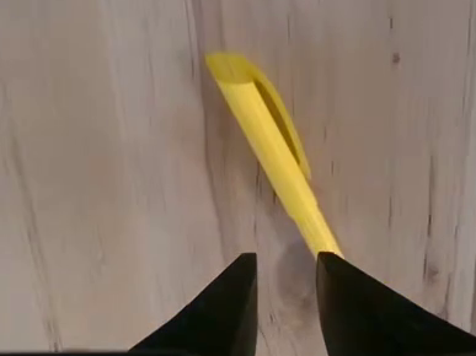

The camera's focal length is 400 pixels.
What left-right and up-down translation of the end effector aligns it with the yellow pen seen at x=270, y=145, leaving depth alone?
0.5 cm left, 2.6 cm up

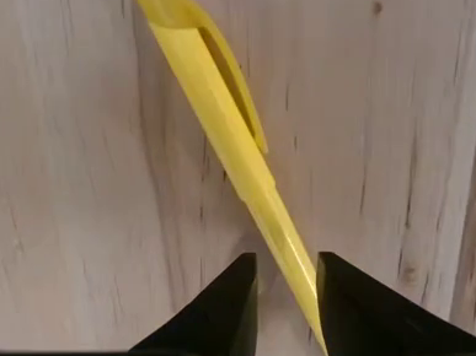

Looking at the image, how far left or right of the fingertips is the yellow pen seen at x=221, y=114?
1.9 cm left

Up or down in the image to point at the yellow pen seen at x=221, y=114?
Up

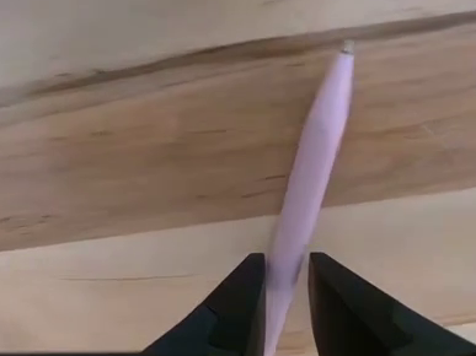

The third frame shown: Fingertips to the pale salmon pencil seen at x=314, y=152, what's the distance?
3.2 cm

